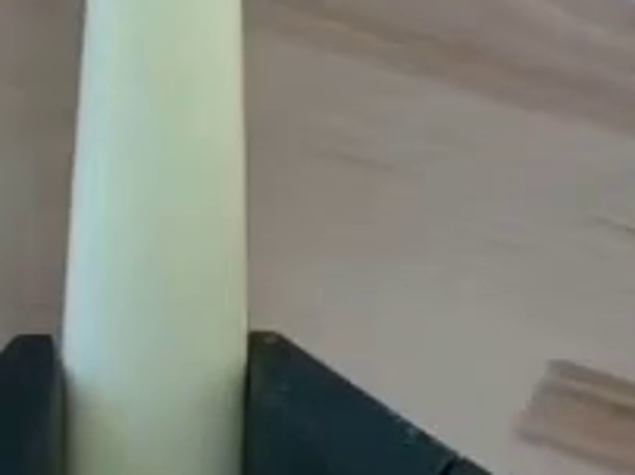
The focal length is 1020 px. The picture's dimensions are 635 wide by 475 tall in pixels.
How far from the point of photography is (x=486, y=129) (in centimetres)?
12.6

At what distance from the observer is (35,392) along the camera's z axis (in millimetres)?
86

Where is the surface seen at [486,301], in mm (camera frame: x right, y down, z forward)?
(20, 8, 133)

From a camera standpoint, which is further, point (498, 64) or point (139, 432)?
point (498, 64)

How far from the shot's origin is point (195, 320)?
9.4 cm

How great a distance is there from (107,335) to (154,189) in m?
0.014

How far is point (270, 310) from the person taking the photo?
12.5 cm

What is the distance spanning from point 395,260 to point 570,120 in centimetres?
2.6

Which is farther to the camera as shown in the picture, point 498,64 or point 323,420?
point 498,64

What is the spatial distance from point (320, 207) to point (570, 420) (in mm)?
46

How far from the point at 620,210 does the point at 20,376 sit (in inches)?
3.09

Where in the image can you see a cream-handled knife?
(151, 195)

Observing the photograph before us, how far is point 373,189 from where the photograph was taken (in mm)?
124

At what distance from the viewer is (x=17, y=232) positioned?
0.366ft

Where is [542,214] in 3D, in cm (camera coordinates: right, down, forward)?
(2.6, -0.3, 13.2)

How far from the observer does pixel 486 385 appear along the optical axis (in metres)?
0.137

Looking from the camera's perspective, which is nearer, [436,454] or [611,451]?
[436,454]

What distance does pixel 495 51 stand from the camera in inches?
4.85
